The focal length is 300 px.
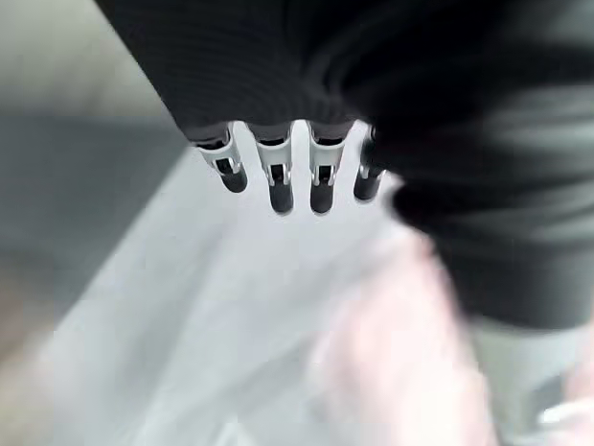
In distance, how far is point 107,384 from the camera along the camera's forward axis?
1.809 ft

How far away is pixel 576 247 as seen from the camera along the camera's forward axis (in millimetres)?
75

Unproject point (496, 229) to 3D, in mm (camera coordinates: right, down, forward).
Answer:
(49, 2, 73)

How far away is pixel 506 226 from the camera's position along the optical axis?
7.1cm

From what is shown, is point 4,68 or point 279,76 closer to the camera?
point 279,76

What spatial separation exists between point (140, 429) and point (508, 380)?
2.135ft

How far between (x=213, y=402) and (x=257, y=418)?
0.251 ft

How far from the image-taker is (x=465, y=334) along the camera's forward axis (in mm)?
104

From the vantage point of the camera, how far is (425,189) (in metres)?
0.07

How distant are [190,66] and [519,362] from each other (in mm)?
132

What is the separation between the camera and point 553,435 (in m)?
0.18

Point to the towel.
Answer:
[395, 377]

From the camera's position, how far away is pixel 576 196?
62 millimetres

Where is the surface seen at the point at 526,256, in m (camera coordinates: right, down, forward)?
(0.063, 0.009, 0.080)

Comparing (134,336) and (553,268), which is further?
(134,336)

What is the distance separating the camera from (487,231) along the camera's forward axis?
74mm

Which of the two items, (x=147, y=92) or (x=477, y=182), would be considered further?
(x=147, y=92)

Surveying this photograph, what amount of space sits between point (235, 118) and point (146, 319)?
1.534 feet
